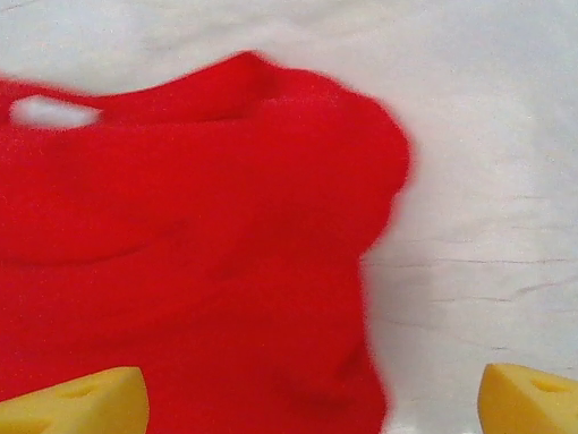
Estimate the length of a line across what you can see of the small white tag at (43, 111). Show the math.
True size ~ 3.5 cm
Edge pixels: (12, 107), (96, 118)
Size in the image = sqrt((96 - 12)**2 + (118 - 107)**2) = 85 px
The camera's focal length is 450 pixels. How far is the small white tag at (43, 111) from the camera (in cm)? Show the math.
Depth = focal length * true size / size in the image = 450 * 3.5 / 85 = 18.5 cm
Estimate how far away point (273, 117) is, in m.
0.16
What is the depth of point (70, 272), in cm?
16.6
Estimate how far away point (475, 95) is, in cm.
18.3
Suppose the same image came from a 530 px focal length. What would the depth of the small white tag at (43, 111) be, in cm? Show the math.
Depth = focal length * true size / size in the image = 530 * 3.5 / 85 = 21.8 cm
